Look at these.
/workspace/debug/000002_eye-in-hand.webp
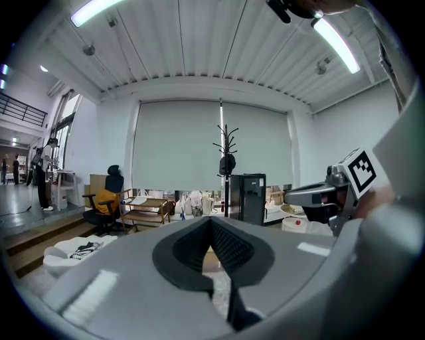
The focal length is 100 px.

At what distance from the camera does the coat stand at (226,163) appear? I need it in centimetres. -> 135 cm.
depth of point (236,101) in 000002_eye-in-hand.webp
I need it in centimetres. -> 199 cm.
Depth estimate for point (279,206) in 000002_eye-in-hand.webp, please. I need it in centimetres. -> 184 cm.
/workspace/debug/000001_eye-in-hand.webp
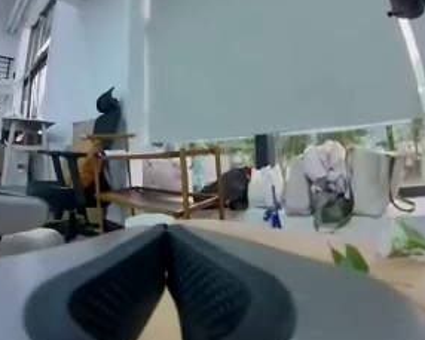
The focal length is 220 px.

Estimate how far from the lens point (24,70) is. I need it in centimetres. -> 478 cm.
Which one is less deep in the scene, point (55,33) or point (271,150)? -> Point (271,150).
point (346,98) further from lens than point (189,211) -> Yes.
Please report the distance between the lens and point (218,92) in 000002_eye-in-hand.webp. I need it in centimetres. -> 179 cm.
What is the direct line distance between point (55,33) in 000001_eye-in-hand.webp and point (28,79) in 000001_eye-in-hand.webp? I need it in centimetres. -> 323 cm.
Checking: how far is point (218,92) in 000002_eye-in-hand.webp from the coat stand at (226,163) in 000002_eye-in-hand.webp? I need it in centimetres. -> 158 cm.
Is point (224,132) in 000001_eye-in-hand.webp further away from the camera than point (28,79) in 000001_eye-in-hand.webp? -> No.
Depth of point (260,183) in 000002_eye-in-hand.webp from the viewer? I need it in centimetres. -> 131 cm.
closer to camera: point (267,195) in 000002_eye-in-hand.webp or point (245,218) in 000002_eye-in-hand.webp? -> Point (245,218) in 000002_eye-in-hand.webp.
